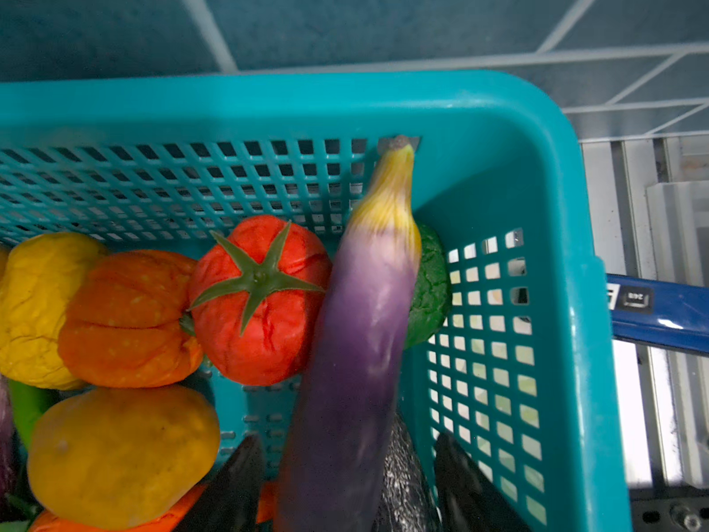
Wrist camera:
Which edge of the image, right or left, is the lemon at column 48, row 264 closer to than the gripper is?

Left.

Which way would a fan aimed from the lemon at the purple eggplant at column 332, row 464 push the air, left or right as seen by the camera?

Right.

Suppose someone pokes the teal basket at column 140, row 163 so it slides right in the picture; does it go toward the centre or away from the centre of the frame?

Toward the centre.

